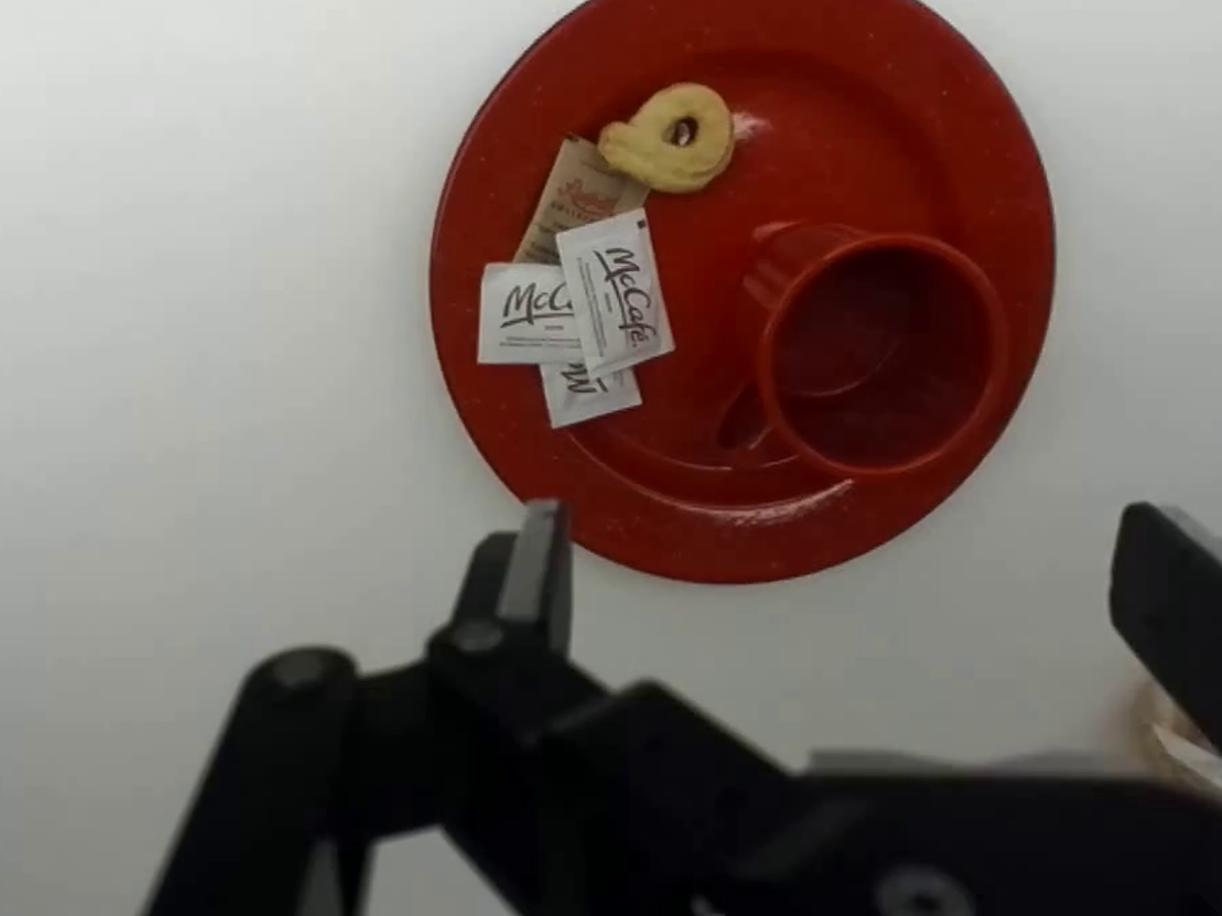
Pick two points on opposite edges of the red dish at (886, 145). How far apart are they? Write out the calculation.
Real span: about 25.9 cm
Opposite edges: (502, 82), (985, 454)
Apparent span = sqrt((985 - 502)^2 + (454 - 82)^2) = 610 px
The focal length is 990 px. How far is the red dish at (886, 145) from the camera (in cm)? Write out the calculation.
Distance from the camera = focal length * real span / apparent span = 990 * 25.9 / 610 = 42.0 cm
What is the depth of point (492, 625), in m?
0.120
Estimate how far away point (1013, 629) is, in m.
0.490
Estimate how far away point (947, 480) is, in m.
0.447
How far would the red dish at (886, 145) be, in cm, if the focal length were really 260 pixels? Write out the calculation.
Distance from the camera = focal length * real span / apparent span = 260 * 25.9 / 610 = 11.0 cm
